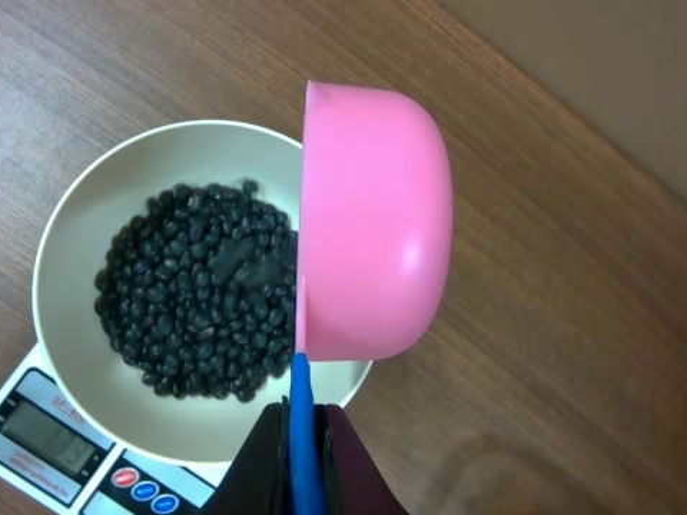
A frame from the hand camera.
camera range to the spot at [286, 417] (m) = 0.08
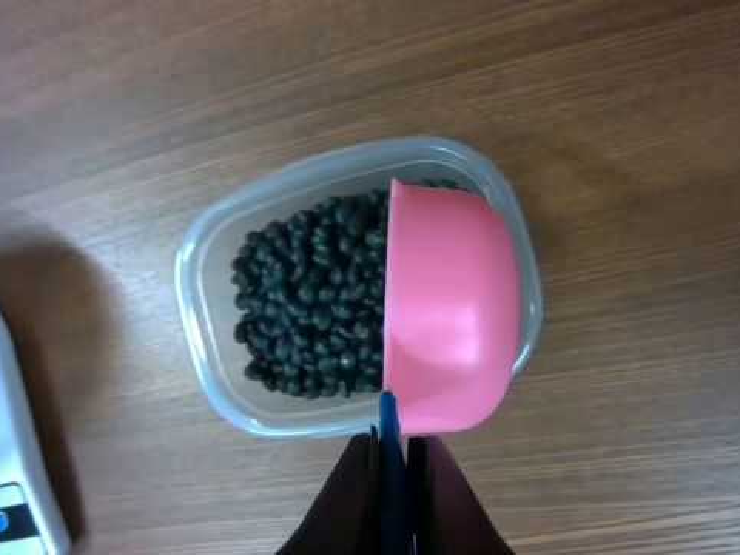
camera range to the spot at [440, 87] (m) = 0.28
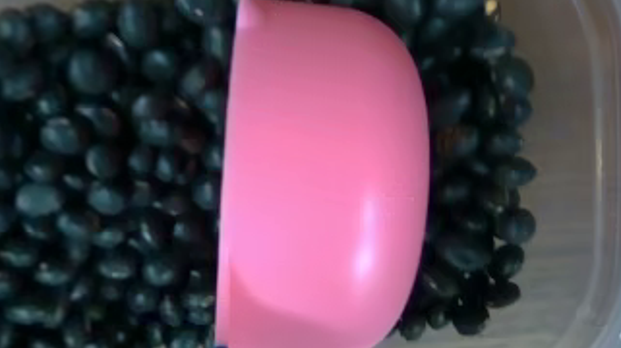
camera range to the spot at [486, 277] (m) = 0.16
